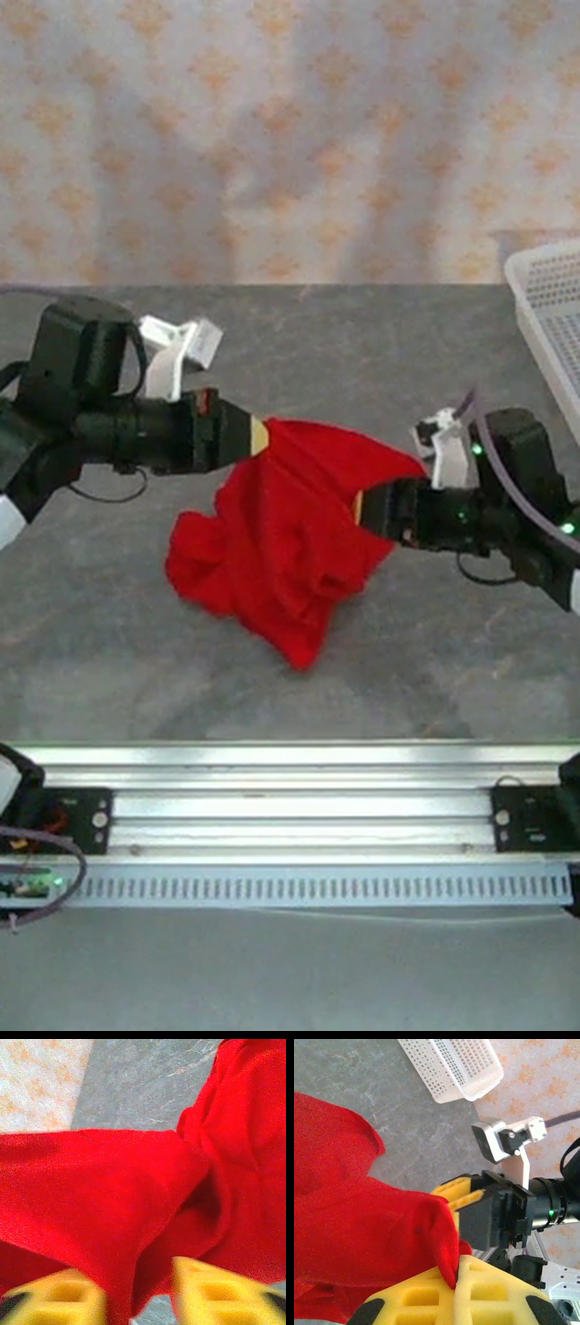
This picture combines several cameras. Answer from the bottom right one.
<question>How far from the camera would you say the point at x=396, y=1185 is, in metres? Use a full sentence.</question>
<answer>The distance between the lens and the point at x=396, y=1185 is 0.462 metres.</answer>
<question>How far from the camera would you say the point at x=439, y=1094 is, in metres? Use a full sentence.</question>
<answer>The distance between the lens and the point at x=439, y=1094 is 0.563 metres.</answer>
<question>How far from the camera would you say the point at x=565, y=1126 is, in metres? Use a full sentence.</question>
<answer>The distance between the lens and the point at x=565, y=1126 is 0.627 metres.</answer>
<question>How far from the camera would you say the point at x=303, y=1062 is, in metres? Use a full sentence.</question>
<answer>The distance between the lens and the point at x=303, y=1062 is 0.397 metres.</answer>
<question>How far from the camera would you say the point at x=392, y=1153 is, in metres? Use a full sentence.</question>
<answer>The distance between the lens and the point at x=392, y=1153 is 0.472 metres.</answer>
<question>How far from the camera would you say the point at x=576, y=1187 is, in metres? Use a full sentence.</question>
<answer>The distance between the lens and the point at x=576, y=1187 is 0.231 metres.</answer>
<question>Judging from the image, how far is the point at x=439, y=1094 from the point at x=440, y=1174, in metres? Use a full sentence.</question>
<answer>The actual distance between the point at x=439, y=1094 and the point at x=440, y=1174 is close to 0.193 metres.</answer>
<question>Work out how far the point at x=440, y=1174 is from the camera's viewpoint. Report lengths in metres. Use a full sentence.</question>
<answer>Looking through the camera, the point at x=440, y=1174 is about 0.549 metres away.</answer>
